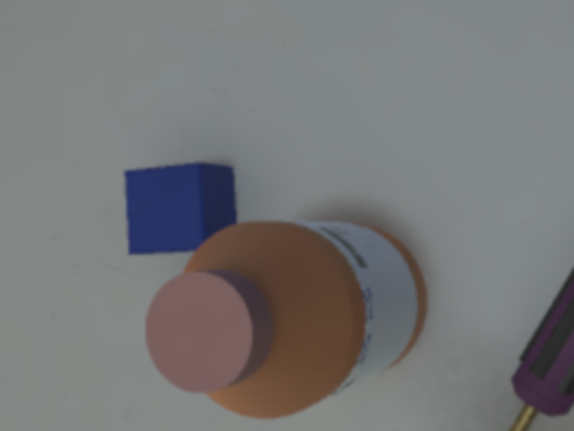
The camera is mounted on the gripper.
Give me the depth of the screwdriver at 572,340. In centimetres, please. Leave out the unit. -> 29.2
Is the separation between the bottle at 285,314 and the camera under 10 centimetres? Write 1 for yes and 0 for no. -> 0
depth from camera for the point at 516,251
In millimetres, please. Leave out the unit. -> 320
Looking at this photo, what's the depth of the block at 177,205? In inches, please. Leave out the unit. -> 13.3
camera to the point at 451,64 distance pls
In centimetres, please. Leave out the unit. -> 32.9
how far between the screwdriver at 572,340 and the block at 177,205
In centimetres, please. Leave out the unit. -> 14.4
